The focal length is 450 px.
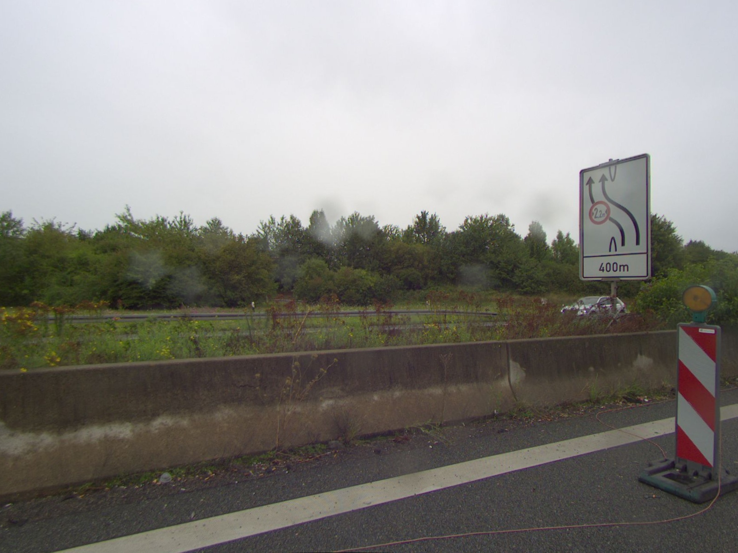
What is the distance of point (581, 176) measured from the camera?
876cm

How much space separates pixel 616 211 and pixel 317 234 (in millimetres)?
59938

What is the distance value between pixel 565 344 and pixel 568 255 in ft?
10.7

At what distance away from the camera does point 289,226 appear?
6692 centimetres

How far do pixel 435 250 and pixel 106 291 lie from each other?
150 feet

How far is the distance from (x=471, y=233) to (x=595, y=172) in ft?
188

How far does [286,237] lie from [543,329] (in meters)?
63.4

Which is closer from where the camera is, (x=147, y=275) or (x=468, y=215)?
(x=147, y=275)

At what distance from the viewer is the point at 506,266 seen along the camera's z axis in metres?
63.4

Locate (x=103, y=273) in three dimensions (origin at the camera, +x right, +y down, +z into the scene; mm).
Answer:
(-19546, -230, 32360)

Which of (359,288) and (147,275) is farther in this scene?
(359,288)

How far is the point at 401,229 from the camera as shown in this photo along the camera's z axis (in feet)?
231

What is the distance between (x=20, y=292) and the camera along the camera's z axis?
35.1 m

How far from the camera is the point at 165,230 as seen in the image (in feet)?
120

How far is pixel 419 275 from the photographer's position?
207 ft

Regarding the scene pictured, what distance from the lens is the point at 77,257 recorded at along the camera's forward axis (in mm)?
33794

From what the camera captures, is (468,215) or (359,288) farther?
(468,215)

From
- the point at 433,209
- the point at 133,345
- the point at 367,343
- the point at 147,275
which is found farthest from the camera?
the point at 433,209

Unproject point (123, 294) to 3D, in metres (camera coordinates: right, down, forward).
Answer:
(-17.80, 1.27, 31.94)

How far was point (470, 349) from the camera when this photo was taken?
525 centimetres

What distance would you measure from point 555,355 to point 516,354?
0.71 m

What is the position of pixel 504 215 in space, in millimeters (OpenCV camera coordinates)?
(19931, -8585, 68142)

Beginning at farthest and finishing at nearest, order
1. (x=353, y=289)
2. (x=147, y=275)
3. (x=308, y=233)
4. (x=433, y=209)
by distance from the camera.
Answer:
(x=433, y=209) > (x=308, y=233) > (x=353, y=289) > (x=147, y=275)
